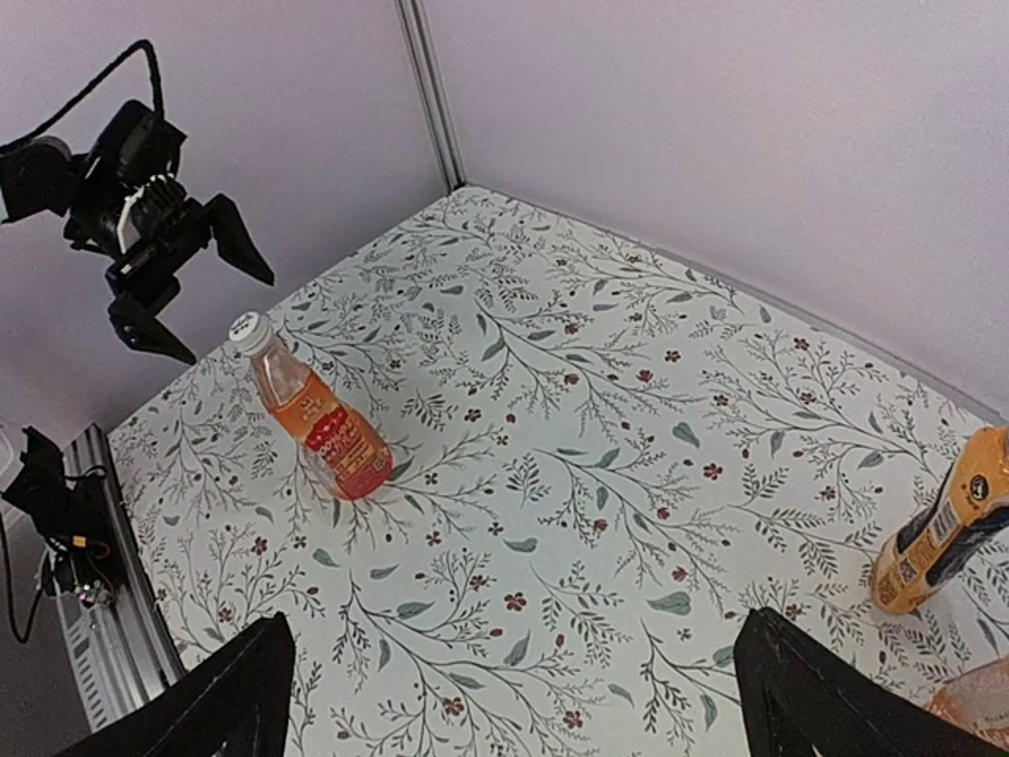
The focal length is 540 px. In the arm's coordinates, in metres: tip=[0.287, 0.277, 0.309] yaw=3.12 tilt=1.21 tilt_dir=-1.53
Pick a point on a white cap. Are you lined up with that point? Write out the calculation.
White cap: pixel (249, 331)
Where the gripper would land, going straight down: (589, 748)
Offset right in the image ≈ -0.219 m
Offset up in the image ≈ 0.260 m
Image right, in the arm's axes = (cos(yaw), sin(yaw)) = (cos(3.12), sin(3.12)) = (-1.000, 0.022)
Image up, in the arm's axes = (-sin(yaw), cos(yaw)) = (-0.022, -1.000)
Move = offset right * image right + offset up * image up = -0.219 * (-1.000, 0.022) + 0.260 * (-0.022, -1.000) = (0.213, -0.265) m
New position = tip + move = (0.287, 0.277) + (0.213, -0.265) = (0.500, 0.012) m
Distance to move = sqrt(0.213^2 + (-0.265)^2) = 0.340 m
Lined up (within 0.02 m)? 0.340 >= 0.02, so no
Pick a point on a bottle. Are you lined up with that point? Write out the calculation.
Bottle: pixel (349, 456)
Where the gripper would land, going straight down: (589, 748)
Offset right in the image ≈ -0.173 m
Offset up in the image ≈ 0.221 m
Image right, in the arm's axes = (cos(yaw), sin(yaw)) = (cos(3.12), sin(3.12)) = (-1.000, 0.022)
Image up, in the arm's axes = (-sin(yaw), cos(yaw)) = (-0.022, -1.000)
Move = offset right * image right + offset up * image up = -0.173 * (-1.000, 0.022) + 0.221 * (-0.022, -1.000) = (0.168, -0.225) m
New position = tip + move = (0.287, 0.277) + (0.168, -0.225) = (0.455, 0.052) m
Distance to move = sqrt(0.168^2 + (-0.225)^2) = 0.281 m
Lined up (within 0.02 m)? 0.281 >= 0.02, so no
